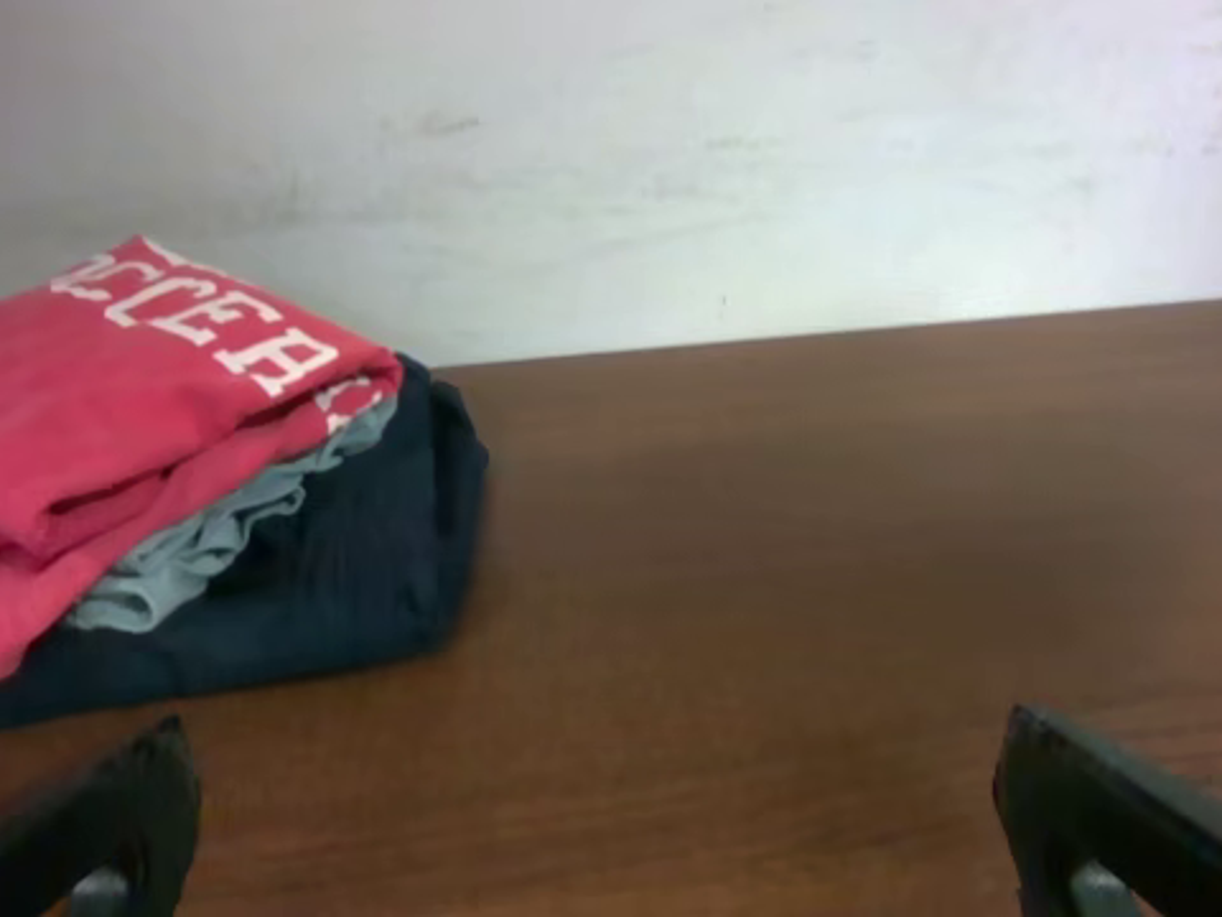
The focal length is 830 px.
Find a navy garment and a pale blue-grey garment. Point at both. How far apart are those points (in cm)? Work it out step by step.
Navy garment: pixel (337, 597), depth ≈ 33.7 cm
Pale blue-grey garment: pixel (161, 574), depth ≈ 31.8 cm
Gap in the image plane ≈ 6.4 cm
Depth gap = 33.7 - 31.8 = 1.9 cm
Total distance = sqrt(gap in the image plane^2 + depth gap^2) = sqrt(6.4^2 + 1.9^2) = 6.7 cm
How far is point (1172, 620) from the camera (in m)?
0.35
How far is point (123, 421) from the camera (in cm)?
31.5
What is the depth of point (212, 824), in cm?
28.6
